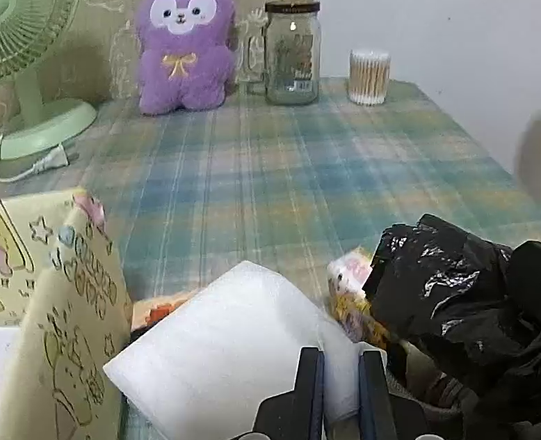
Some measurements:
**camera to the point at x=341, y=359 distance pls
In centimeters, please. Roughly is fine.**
about 12cm

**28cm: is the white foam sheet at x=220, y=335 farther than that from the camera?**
no

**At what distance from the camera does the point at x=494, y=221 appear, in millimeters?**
about 326mm

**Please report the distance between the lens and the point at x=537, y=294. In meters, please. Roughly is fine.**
about 0.09m

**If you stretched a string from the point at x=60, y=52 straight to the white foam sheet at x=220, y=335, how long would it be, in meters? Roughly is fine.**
about 0.64m

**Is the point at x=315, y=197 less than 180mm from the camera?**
no

